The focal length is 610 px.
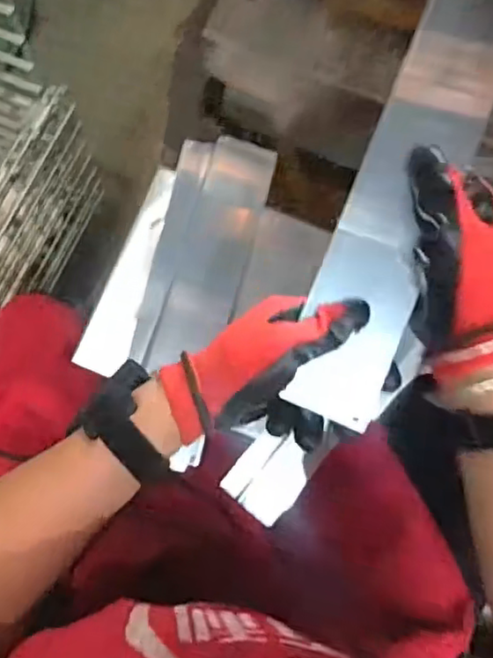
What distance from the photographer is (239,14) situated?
508mm

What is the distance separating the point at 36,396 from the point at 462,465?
0.373 m

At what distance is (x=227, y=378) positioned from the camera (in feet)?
1.238

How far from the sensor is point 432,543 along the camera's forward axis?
0.519 meters

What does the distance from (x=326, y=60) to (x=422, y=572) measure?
41.6cm

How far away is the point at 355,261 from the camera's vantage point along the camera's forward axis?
40.9 centimetres

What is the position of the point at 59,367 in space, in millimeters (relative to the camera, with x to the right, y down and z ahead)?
(-194, 37, 601)

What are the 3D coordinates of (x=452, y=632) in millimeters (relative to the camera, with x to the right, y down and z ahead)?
(146, 222, 496)

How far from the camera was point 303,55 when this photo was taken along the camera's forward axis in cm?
50.0

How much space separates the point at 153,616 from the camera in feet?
0.998

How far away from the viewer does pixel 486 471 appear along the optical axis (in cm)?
40.1

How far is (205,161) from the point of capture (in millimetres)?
620

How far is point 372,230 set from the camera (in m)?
0.407

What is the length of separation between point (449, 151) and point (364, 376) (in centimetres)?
15.4

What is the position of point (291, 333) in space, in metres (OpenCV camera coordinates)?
(0.024, 0.001, 0.383)
